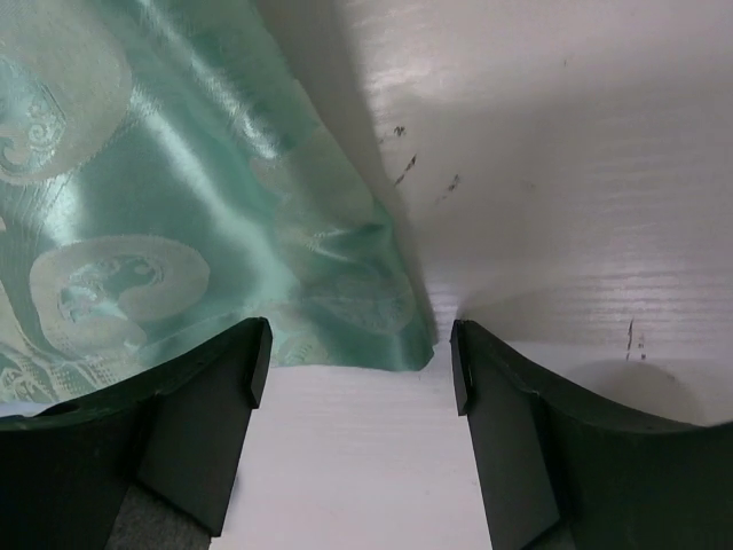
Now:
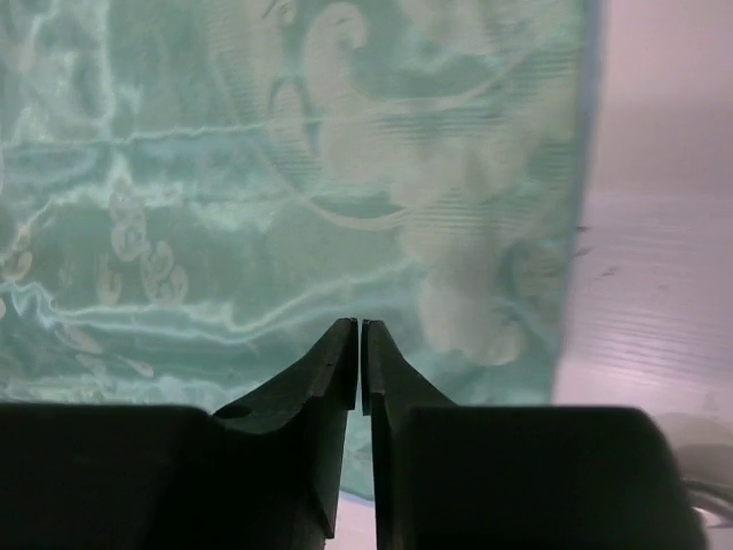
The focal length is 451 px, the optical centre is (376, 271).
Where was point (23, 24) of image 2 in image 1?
out of view
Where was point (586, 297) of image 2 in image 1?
[433, 229]
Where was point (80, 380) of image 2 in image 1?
out of view
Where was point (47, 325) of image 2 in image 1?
out of view
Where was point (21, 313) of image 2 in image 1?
out of view
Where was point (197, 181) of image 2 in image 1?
out of view
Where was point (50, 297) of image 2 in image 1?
out of view
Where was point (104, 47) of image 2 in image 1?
out of view
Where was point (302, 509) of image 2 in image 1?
on the gripper
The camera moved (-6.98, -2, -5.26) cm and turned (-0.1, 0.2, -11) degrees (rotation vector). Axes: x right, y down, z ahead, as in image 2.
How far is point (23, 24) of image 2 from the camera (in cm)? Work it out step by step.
In image 1: out of view, so can't triangulate
Depth: about 23.2 cm
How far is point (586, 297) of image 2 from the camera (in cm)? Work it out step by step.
In image 1: (433, 229)
Lens distortion: small
Without the rotation = (433, 229) rotated by (0.1, -0.2, 11) degrees = (438, 240)
Parallax in x = 438 - 586 = -148 px
Pixels from centre = 438 - 376 = 62 px
Depth = (focal length * move right - pixels from centre * move ahead) / parallax = (451 * (-6.98) - 62 * (-5.26)) / (-148) = (-3147.98 - (-326.12)) / (-148) = -2821.86 / (-148) = 19.1 cm
